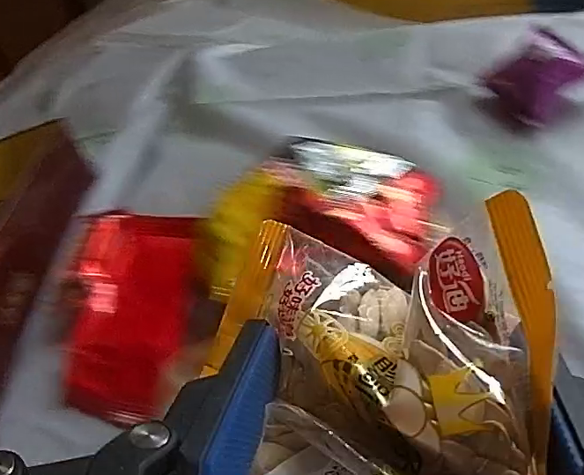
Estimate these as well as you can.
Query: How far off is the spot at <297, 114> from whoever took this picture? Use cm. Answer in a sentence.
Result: Seen from the camera, the spot at <297, 114> lies at a depth of 35.8 centimeters.
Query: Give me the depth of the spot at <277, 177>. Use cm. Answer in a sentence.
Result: Relative to the camera, the spot at <277, 177> sits at a depth of 25.2 centimeters.
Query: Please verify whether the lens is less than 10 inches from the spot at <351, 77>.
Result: no
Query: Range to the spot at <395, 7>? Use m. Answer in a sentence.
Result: In this image, the depth of the spot at <395, 7> is roughly 0.890 meters.
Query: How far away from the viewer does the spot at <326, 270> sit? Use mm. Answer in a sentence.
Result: From the lens, the spot at <326, 270> is about 130 millimeters away.
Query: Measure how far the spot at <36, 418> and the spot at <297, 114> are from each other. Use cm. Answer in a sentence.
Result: The spot at <297, 114> lies at a distance from the spot at <36, 418> of about 24.8 centimeters.
